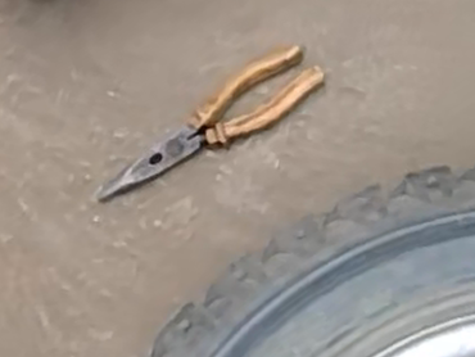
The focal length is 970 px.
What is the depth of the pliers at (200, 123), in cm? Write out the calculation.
Opposite edges: (100, 202), (298, 45)
True size parallel to the image plane ≈ 20.0 cm
Size in the image = √((298 - 100)² + (202 - 45)²) = 253 px
Distance from the camera = focal length · true size / size in the image = 970 · 20.0 / 253 = 76.7 cm
